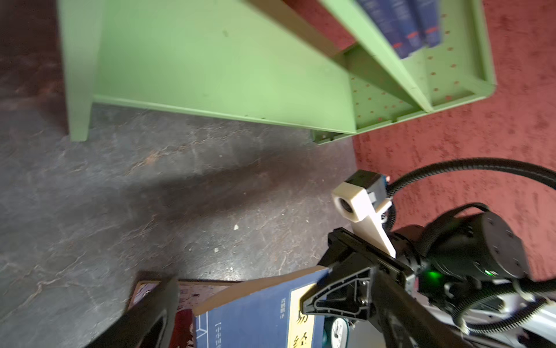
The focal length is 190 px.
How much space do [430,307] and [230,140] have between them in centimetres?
41.9

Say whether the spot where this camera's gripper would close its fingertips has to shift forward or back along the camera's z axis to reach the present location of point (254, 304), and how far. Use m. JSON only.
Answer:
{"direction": "forward", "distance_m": 0.069}

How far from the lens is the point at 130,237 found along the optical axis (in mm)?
241

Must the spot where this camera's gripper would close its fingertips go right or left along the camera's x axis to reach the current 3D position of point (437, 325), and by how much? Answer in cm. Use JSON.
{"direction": "right", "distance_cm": 5.3}

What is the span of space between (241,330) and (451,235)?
0.751 ft

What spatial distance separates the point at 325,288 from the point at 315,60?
1.182 ft

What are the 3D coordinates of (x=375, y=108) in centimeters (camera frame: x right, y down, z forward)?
(23.2, -14.2, 45.6)

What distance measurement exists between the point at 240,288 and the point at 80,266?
0.181m

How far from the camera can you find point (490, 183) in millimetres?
592

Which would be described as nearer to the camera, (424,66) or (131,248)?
(131,248)

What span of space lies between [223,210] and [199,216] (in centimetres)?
4.3

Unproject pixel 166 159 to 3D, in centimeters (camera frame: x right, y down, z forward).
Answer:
(-15.7, -1.8, 28.1)

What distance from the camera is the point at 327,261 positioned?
0.733ft

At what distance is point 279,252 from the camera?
418mm

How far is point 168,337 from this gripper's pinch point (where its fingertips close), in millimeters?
50

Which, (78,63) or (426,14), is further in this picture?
(426,14)

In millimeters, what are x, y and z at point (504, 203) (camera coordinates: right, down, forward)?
(676, 85, 578)

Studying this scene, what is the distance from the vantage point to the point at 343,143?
719 millimetres

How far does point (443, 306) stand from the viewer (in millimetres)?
250

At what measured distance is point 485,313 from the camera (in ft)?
0.812

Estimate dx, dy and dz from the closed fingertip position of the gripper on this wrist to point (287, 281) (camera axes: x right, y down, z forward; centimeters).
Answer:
(1.2, 4.3, 8.8)

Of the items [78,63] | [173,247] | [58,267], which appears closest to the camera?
[78,63]

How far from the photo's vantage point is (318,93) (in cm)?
36.9

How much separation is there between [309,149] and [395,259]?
381 mm

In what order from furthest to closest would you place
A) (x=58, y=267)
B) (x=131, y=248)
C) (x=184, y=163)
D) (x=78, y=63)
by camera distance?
(x=184, y=163) > (x=131, y=248) > (x=58, y=267) > (x=78, y=63)

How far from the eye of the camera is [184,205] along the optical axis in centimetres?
29.0
